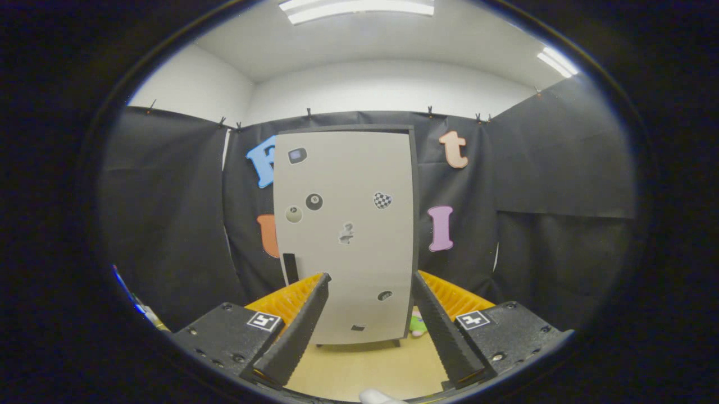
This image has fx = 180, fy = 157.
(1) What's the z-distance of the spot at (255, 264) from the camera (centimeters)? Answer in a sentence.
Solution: The spot at (255, 264) appears at a camera distance of 94.2 cm.
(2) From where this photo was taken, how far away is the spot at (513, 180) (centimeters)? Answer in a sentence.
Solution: The spot at (513, 180) has a depth from the camera of 79.9 cm.
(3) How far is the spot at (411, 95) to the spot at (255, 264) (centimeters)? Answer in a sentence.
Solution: A straight line from the spot at (411, 95) to the spot at (255, 264) would be 164.5 cm long.
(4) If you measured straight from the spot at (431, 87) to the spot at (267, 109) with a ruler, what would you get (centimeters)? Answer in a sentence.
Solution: The Euclidean distance from the spot at (431, 87) to the spot at (267, 109) measures 122.1 cm.
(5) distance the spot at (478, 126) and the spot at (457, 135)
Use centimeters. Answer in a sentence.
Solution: The real-world distance between the spot at (478, 126) and the spot at (457, 135) is approximately 22.9 cm.
